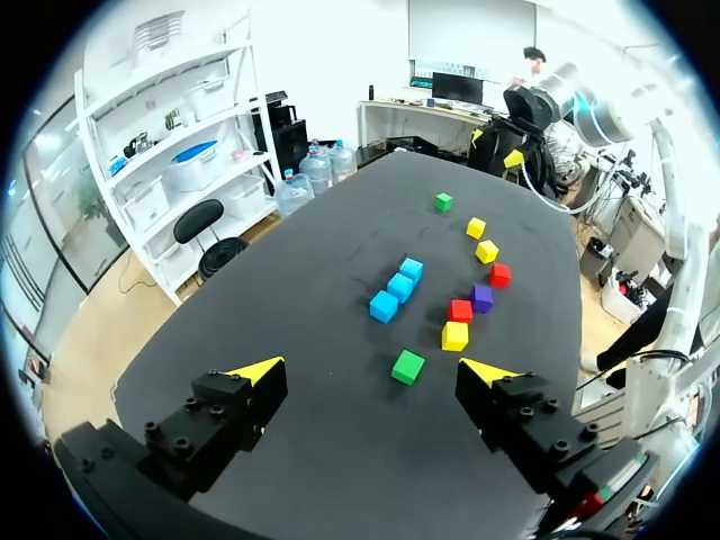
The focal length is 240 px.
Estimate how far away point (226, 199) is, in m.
1.45
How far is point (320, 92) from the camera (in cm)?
187.5
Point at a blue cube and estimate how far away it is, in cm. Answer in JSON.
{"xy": [384, 304], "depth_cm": 33.1}
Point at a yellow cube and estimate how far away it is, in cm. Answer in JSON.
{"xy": [456, 334], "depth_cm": 29.4}
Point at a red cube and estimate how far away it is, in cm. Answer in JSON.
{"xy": [461, 308], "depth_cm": 32.2}
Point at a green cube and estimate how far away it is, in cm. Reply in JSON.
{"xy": [408, 365], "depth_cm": 27.1}
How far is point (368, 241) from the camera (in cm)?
46.7
